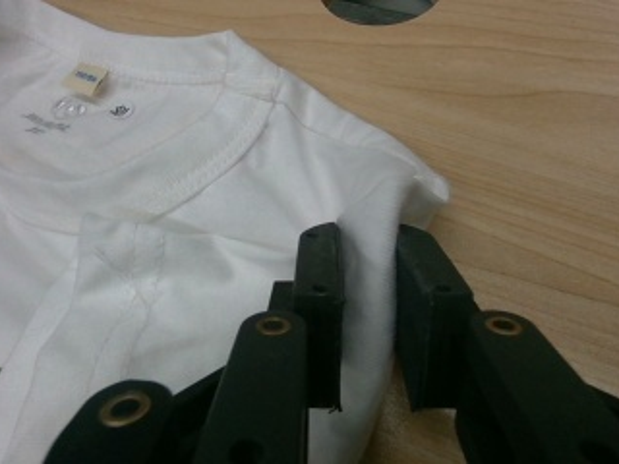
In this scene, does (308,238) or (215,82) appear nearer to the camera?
(308,238)

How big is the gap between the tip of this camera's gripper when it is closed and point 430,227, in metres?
0.020

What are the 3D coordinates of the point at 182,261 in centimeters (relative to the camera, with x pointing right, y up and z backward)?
(-3.1, -0.7, -10.3)

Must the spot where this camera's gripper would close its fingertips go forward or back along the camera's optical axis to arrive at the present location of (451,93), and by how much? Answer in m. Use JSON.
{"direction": "forward", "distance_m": 0.026}

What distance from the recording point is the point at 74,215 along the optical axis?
13.6cm

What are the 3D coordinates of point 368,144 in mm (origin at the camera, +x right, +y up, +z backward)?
(17, 26, -123)

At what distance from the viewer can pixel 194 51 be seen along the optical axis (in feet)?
0.535

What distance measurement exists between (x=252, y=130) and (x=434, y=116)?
60mm

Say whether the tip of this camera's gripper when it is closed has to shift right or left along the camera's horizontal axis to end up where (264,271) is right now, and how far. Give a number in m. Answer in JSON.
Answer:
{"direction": "left", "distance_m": 0.024}

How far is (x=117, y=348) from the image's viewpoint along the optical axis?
0.094 meters

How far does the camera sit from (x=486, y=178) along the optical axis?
122 millimetres

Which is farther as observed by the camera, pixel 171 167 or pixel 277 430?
pixel 171 167

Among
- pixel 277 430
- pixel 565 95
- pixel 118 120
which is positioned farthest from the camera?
pixel 118 120

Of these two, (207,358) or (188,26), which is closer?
(207,358)

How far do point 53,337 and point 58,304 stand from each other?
0.026 meters

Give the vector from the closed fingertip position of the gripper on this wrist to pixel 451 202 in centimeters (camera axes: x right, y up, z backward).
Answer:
(2.7, 1.5, -0.7)

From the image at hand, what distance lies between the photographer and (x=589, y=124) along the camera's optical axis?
12.6 cm

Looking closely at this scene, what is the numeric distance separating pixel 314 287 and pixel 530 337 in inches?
1.42

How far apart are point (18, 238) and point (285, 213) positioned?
89 millimetres

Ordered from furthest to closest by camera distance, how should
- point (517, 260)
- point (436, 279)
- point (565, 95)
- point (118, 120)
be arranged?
point (118, 120), point (565, 95), point (517, 260), point (436, 279)

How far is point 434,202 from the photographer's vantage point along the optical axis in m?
0.108

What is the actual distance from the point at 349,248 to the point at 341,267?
0.010 m

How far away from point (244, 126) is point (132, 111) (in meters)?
0.044

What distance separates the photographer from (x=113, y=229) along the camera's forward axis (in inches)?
5.20

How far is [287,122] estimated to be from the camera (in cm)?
14.1

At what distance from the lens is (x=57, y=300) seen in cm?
12.3

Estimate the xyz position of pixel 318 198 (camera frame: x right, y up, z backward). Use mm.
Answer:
(2, 9, -108)
